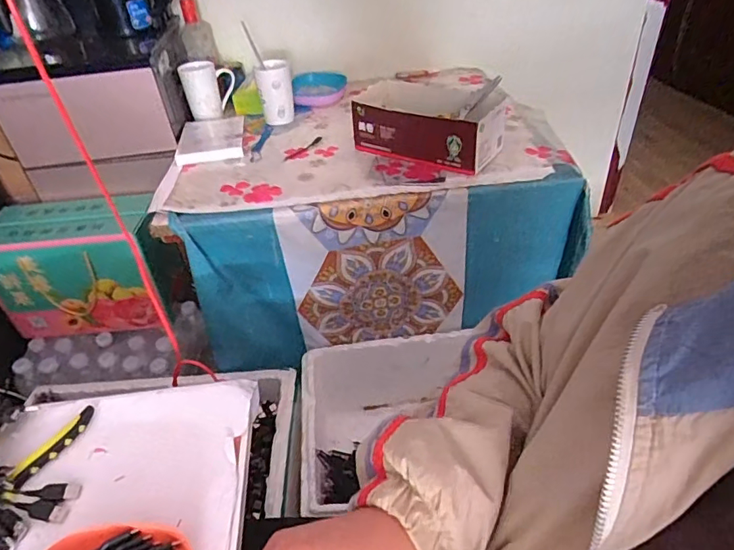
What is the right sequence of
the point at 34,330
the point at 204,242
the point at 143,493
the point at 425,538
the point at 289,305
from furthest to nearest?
the point at 34,330, the point at 289,305, the point at 204,242, the point at 143,493, the point at 425,538

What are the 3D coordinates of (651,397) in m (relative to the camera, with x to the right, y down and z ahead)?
(0.120, 0.051, 0.211)

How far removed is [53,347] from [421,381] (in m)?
0.777

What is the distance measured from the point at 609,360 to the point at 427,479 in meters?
0.130

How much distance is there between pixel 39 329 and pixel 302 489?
0.685m

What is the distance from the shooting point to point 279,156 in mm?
957

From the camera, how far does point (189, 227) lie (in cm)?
80.1

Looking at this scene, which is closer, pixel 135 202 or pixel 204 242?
pixel 204 242

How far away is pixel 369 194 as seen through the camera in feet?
2.722

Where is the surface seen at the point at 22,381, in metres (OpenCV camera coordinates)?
(-0.674, 0.208, 0.982)

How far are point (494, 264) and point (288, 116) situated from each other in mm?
539

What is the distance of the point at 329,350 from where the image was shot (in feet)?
3.193

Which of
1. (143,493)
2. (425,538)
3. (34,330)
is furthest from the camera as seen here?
(34,330)

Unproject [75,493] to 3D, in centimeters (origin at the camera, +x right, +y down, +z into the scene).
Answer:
(-27.3, 20.4, 47.0)

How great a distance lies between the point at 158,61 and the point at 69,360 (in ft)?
2.046

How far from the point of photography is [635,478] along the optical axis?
20.8 cm

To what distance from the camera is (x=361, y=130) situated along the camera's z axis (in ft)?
3.010

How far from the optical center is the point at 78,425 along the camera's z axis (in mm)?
520

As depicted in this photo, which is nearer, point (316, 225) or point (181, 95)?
point (316, 225)

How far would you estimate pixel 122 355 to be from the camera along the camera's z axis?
3.302 feet

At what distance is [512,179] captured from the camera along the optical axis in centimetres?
84.8

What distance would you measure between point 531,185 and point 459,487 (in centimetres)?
63.5

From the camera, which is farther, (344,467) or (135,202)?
(135,202)
